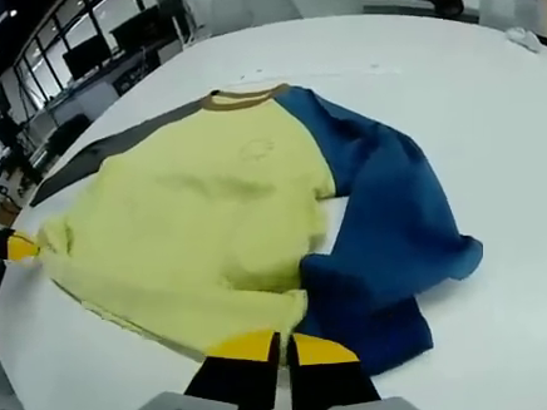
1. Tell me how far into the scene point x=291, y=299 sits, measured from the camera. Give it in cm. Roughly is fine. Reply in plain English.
From the viewpoint of this photo, point x=291, y=299 is 14 cm away.
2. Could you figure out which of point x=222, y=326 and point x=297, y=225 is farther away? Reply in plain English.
From the camera's viewpoint, the farther of point x=222, y=326 and point x=297, y=225 is point x=297, y=225.
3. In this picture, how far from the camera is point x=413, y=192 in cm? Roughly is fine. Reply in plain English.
Relative to the camera, point x=413, y=192 sits at a depth of 16 cm.
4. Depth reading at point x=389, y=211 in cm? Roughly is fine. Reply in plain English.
The camera's distance to point x=389, y=211 comes out to 17 cm.
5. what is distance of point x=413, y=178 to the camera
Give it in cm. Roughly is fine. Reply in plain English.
The camera's distance to point x=413, y=178 comes out to 17 cm.
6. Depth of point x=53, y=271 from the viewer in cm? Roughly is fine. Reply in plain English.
The estimated depth of point x=53, y=271 from the camera is 21 cm.
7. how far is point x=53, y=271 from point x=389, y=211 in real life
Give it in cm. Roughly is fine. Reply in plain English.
The straight-line distance between point x=389, y=211 and point x=53, y=271 is 34 cm.
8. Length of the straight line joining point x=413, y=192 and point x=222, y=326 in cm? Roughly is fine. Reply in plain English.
The distance from point x=413, y=192 to point x=222, y=326 is 15 cm.
